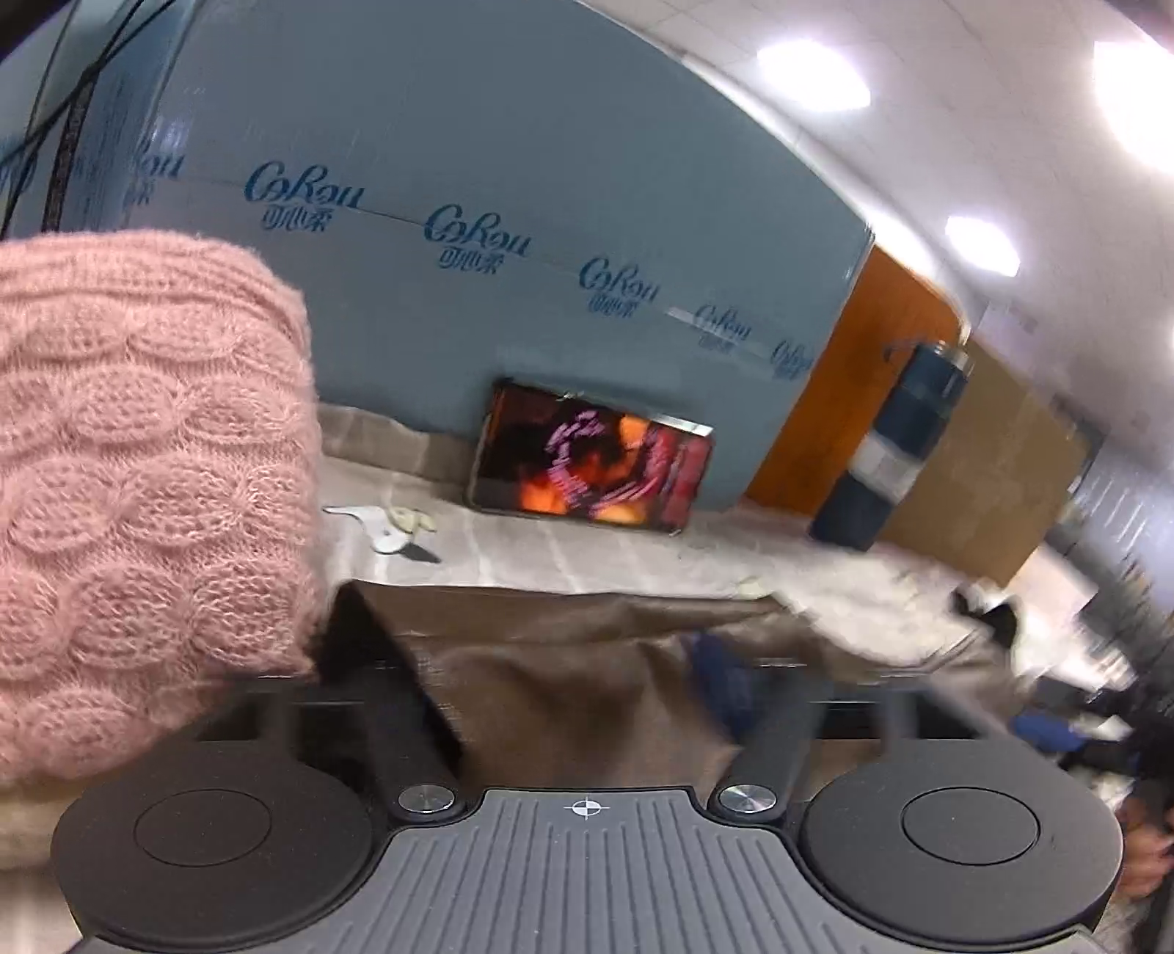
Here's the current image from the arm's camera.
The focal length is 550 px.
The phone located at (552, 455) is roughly 69mm across.
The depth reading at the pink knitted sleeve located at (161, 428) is 89mm.
